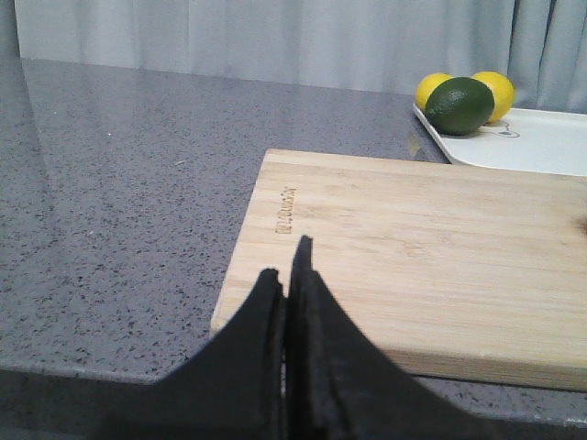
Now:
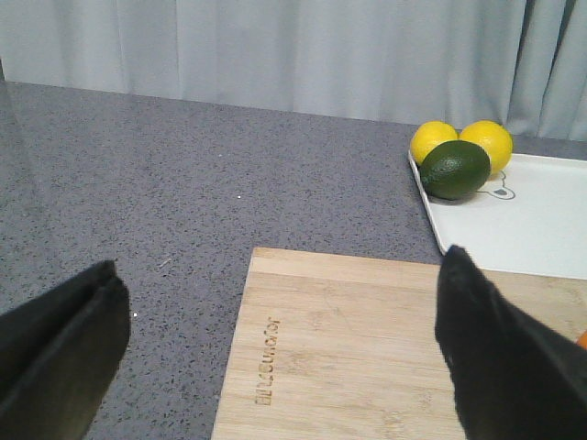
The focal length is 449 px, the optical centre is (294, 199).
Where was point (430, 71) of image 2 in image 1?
[430, 41]
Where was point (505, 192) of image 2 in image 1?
[510, 133]
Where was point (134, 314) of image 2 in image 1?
[150, 191]
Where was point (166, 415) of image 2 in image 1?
[186, 250]
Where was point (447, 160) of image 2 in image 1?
[452, 92]
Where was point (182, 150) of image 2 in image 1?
[193, 101]
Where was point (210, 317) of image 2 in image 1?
[226, 195]
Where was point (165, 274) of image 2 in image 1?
[180, 169]
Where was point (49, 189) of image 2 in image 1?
[64, 118]
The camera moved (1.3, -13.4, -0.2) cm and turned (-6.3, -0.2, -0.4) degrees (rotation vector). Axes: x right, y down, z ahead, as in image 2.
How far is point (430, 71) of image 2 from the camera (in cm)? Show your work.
Match in image 1: (430, 41)
Lens distortion: small
Without the rotation = (430, 41) rotated by (6.3, 0.2, 0.4) degrees = (439, -16)
Parallax in y = -16 − 71 = -87 px
Pixels from centre = -16 − 199 = -215 px
Depth = (focal length × move down − pixels from centre × move ahead) ÷ parallax = (449 × (-13.4) − (-215) × (-0.2)) ÷ (-87) = (-6016.6 − 43) ÷ (-87) = -6059.6 ÷ (-87) = 69.7 cm
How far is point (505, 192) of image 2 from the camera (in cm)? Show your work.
Match in image 1: (510, 133)
Lens distortion: small
Without the rotation = (510, 133) rotated by (6.3, 0.2, 0.4) degrees = (517, 83)
Parallax in y = 83 − 192 = -109 px
Pixels from centre = 83 − 199 = -116 px
Depth = (focal length × move down − pixels from centre × move ahead) ÷ parallax = (449 × (-13.4) − (-116) × (-0.2)) ÷ (-109) = (-6016.6 − 23.2) ÷ (-109) = -6039.8 ÷ (-109) = 55.4 cm
